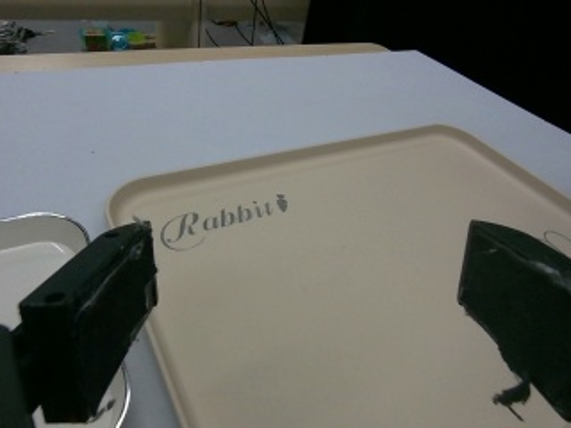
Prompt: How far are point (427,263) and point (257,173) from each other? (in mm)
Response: 147 mm

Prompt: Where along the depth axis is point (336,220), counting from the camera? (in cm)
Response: 29.4 cm

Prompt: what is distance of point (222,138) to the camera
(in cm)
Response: 35.4 cm

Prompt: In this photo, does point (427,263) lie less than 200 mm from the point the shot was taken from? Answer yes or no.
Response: no

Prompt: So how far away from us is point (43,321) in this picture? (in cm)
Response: 6.4 cm

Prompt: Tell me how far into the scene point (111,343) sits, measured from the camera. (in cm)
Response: 7.6 cm

